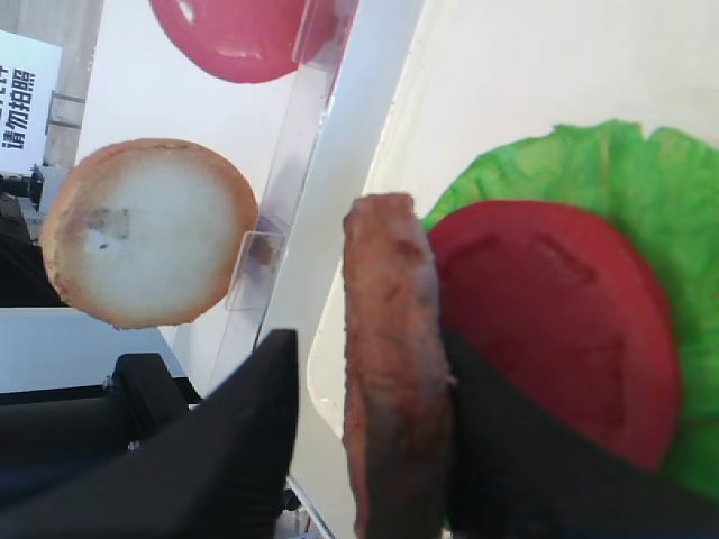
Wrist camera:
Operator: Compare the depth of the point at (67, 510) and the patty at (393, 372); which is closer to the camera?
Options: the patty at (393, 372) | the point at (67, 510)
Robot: the point at (67, 510)
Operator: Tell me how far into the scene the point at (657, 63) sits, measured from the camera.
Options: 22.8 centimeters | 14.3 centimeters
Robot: 14.3 centimeters
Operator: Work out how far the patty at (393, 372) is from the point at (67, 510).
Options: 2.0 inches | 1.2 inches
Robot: 2.0 inches
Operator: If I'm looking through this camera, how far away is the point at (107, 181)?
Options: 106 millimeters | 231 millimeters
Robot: 231 millimeters
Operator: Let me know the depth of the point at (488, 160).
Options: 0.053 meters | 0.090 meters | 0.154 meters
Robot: 0.154 meters
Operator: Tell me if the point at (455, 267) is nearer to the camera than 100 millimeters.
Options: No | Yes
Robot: No
